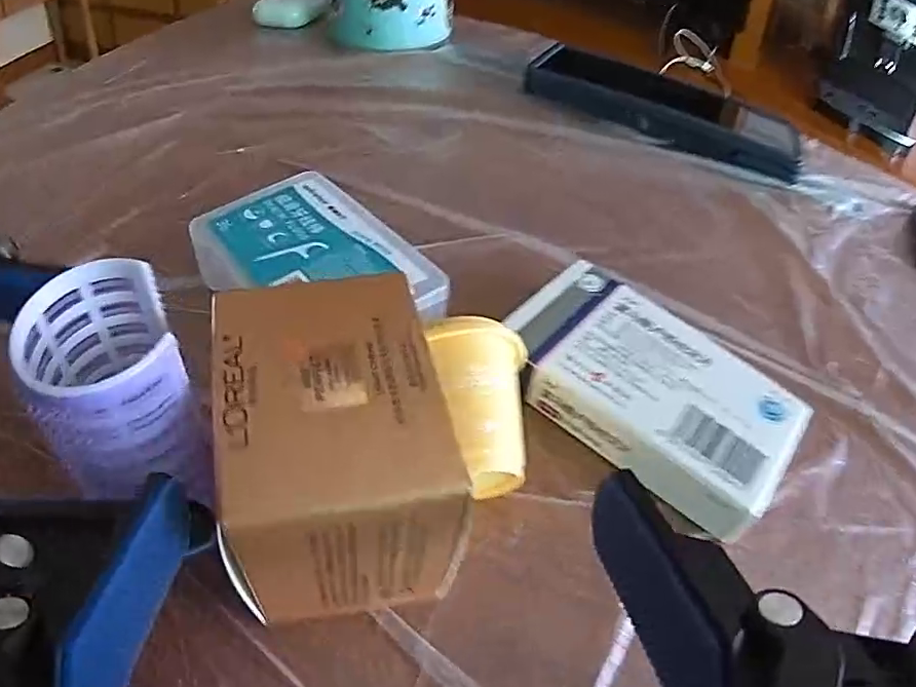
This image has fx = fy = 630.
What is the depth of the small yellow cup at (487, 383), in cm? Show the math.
Physical size: about 4.6 cm
Endpoints: (467, 316), (519, 488)
Size in pixels = sqrt((519 - 467)^2 + (488 - 316)^2) = 180 px
Distance = focal length * physical size / size in pixels = 630 * 4.6 / 180 = 16.1 cm
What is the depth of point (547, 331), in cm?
18.6
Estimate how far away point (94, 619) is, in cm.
7.3
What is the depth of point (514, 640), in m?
0.138
